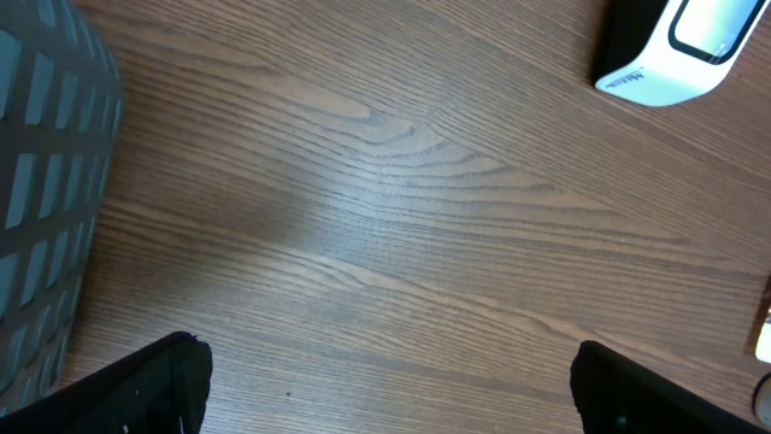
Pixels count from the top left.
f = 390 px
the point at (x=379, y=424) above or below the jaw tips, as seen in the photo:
below
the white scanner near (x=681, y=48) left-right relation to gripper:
right
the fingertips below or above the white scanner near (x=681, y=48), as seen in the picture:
below
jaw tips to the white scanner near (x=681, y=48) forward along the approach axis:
26.0 cm
